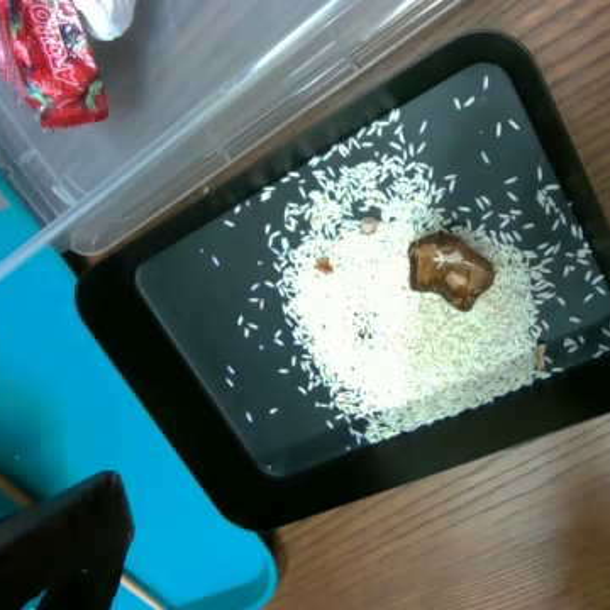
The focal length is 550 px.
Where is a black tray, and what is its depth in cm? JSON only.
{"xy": [266, 493], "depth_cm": 36.0}
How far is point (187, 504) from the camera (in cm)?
39.4
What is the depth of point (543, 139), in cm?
26.5
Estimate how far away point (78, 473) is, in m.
0.403
